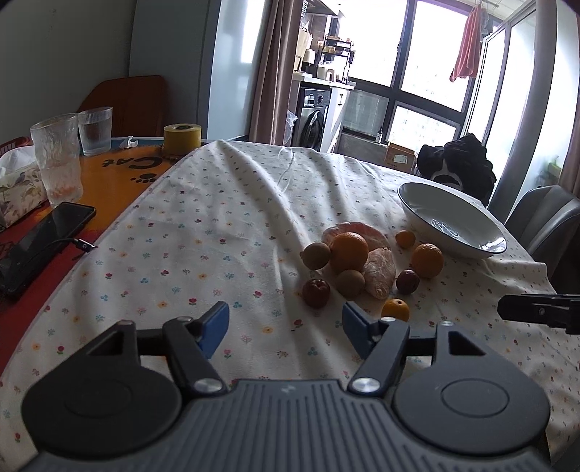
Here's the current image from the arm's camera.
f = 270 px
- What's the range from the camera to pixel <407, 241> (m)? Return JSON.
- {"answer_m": 0.322}
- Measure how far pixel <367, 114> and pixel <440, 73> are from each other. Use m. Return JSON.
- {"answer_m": 0.994}
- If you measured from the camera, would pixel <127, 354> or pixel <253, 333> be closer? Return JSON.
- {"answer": "pixel <127, 354>"}
